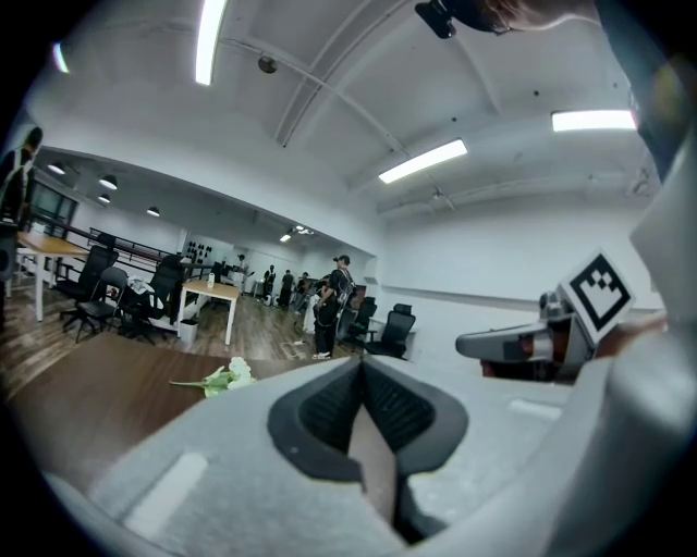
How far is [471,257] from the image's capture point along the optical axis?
8.696ft

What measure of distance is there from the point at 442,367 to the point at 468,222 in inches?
111.80

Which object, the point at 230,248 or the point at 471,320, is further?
the point at 230,248

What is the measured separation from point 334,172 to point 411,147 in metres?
1.739

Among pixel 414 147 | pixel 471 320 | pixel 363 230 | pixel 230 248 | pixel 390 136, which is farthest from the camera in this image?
pixel 230 248

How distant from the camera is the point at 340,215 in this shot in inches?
135.49

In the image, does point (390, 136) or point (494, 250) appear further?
point (494, 250)

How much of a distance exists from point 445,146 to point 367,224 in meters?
2.560

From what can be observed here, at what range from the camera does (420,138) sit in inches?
79.34

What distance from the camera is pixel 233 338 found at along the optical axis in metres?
2.384

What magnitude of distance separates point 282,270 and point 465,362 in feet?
20.089

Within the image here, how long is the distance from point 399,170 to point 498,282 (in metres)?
2.401

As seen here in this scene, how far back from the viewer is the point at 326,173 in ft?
10.306

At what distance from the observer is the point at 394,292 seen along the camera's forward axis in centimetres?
387.1

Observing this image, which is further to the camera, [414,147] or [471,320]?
[471,320]

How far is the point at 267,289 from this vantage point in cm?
572.2

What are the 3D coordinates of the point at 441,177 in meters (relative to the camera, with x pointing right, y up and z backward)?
(1.584, 1.797, -2.527)

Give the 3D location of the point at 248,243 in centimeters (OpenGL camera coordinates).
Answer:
(-372.2, 118.4, -519.0)

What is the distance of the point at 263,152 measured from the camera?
7.647 feet

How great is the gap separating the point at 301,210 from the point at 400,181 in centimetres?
204.8

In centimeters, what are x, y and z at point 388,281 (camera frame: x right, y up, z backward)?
(82.7, -11.4, -395.4)

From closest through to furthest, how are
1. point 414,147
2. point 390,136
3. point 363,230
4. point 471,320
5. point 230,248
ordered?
point 390,136, point 414,147, point 471,320, point 363,230, point 230,248

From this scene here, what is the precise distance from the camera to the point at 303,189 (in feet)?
9.510
